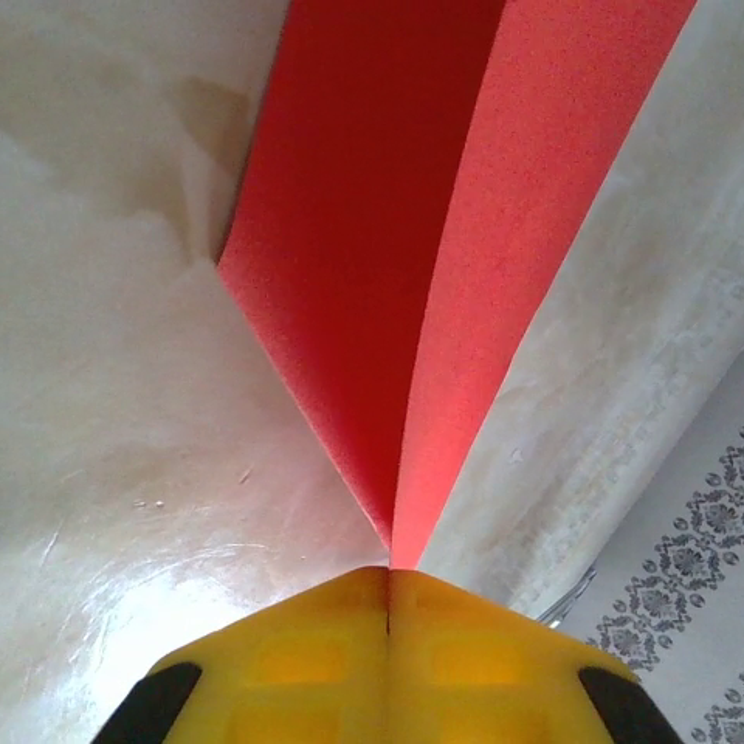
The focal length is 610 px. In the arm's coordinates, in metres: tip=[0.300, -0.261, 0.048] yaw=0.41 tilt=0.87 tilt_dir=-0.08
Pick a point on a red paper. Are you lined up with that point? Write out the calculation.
Red paper: at (427, 171)
Where the gripper would land if it went straight down: (254, 474)
Error right in the picture ≈ 0.020 m
Error up in the picture ≈ 0.058 m
Picture right, in the arm's axes = (cos(yaw), sin(yaw)) = (cos(0.41), sin(0.41)) = (0.917, 0.399)
Picture up, in the arm's axes = (-sin(yaw), cos(yaw)) = (-0.399, 0.917)
Move = error right × picture right + error up × picture up = 0.020 × (0.917, 0.399) + 0.058 × (-0.399, 0.917) = (-0.005, 0.061) m
Goal = tip + move = (0.300, -0.261) + (-0.005, 0.061) = (0.295, -0.200) m
Length of the move = √((-0.005)² + 0.061²) = 0.061 m
Lined up (within 0.02 m)? 0.061 ≥ 0.02, so no
